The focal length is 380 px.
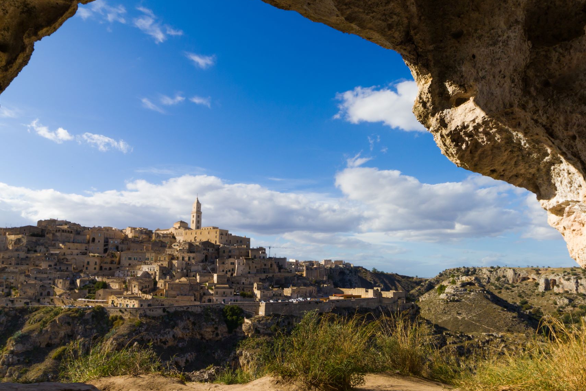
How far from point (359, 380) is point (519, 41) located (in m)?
4.55

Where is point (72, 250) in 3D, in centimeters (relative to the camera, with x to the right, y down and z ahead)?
(-3716, 935, 5900)

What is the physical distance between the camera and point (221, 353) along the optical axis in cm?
3679

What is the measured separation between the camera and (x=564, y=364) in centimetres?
431

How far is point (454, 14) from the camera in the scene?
14.0 feet

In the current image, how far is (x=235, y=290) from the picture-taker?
52.2 m

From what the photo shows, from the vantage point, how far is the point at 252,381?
5502mm

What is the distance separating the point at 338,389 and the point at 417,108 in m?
3.76

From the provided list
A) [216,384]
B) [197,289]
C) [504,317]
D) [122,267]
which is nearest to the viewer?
[216,384]

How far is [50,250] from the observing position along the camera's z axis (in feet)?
194

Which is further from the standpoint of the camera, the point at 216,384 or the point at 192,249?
the point at 192,249

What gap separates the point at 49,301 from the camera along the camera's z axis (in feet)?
135

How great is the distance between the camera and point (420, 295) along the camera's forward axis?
5566cm

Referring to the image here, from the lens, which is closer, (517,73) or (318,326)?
(517,73)

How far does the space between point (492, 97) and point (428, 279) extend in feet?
247

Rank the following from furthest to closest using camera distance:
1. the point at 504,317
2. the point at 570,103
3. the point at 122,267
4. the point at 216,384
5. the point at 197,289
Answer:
the point at 122,267 > the point at 197,289 > the point at 504,317 > the point at 216,384 > the point at 570,103

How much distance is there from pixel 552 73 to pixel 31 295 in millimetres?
51183

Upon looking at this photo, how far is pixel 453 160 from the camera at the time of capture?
4.63m

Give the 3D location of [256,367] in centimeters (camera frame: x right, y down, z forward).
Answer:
(-64, 281, 616)

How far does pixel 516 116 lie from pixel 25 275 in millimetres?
56685

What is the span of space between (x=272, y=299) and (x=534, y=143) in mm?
48660

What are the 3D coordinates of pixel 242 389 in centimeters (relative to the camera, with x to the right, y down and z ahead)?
(-71, 258, 499)

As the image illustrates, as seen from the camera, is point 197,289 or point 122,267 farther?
point 122,267
